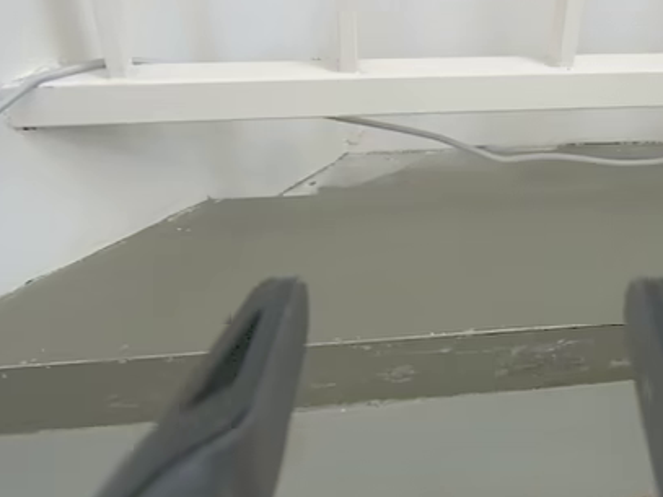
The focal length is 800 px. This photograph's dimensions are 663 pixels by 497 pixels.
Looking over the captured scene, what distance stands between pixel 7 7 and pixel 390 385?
1.435ft

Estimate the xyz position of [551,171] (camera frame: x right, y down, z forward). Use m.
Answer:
(0.260, -0.091, 0.914)

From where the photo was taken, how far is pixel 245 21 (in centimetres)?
83.2

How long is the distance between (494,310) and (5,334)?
42.5 centimetres

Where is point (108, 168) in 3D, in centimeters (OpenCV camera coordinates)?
(-20.8, -7.6, 78.9)

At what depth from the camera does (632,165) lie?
36.06 inches

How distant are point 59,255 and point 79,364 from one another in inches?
5.69

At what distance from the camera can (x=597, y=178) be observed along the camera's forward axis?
0.896 meters

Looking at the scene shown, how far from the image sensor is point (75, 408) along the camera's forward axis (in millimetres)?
711

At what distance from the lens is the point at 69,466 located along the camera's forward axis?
690 mm

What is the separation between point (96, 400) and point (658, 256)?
0.541 m

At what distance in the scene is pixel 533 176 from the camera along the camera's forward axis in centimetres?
91.0

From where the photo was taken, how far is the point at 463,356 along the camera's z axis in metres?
0.696

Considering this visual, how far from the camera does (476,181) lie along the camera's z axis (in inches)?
35.56

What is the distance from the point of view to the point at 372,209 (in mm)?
865

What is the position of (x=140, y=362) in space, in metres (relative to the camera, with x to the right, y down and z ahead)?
(-0.156, 0.095, 0.687)

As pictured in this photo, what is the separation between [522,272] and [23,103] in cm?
46.1
